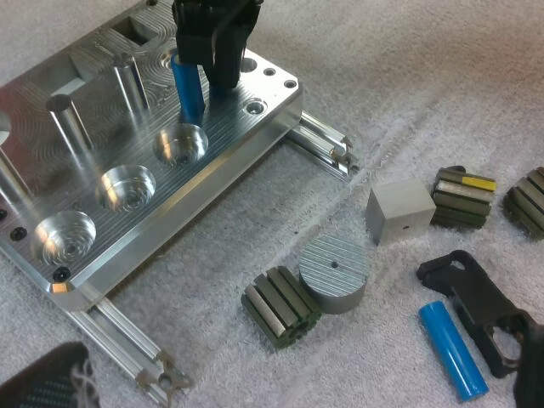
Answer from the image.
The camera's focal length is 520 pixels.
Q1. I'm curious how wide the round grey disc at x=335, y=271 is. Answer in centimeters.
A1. ~4.5 cm

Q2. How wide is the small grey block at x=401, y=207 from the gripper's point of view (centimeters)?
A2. ~5.1 cm

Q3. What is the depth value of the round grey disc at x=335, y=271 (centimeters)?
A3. ~34.6 cm

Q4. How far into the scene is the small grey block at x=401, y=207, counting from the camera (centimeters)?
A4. ~36.5 cm

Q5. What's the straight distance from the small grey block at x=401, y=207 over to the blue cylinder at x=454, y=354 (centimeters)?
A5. ~10.3 cm

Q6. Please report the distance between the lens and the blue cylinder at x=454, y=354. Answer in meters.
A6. ~0.331 m

